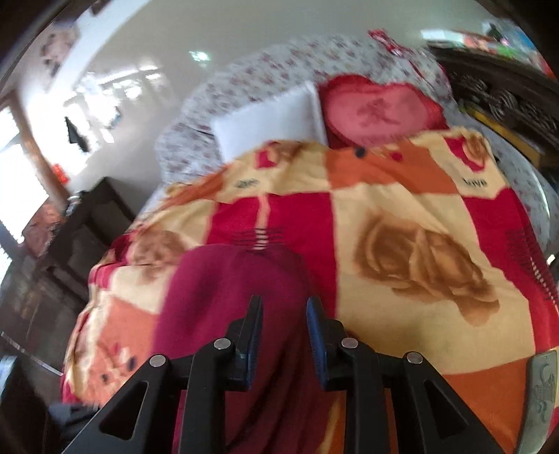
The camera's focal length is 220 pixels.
measured depth of the red heart-shaped cushion at pixel [380, 111] = 50.3 cm
the floral quilt at pixel [279, 63] depth from viewpoint = 57.1 cm
the red heart-shaped cushion at pixel [380, 111] → the floral quilt at pixel [279, 63] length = 40.8 cm
the white pillow at pixel [265, 115]–the blanket at pixel [419, 244] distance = 61.3 cm
